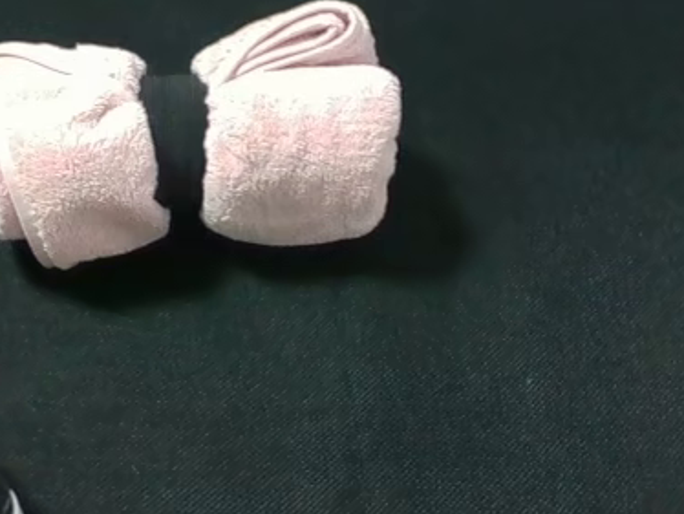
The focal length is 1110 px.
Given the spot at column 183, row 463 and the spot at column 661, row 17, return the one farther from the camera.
spot at column 661, row 17
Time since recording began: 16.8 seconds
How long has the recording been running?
16.8 seconds
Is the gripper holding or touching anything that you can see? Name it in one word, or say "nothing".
Nothing
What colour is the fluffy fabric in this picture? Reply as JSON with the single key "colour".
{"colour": "pale pink"}
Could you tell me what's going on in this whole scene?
A pale pink, fluffy towel is rolled up with a black band around its middle, and its left end runs out of view. It rests on a dark, woven-looking surface that is otherwise mostly empty. A small bit of something dark and shiny peeks in at the bottom left corner.
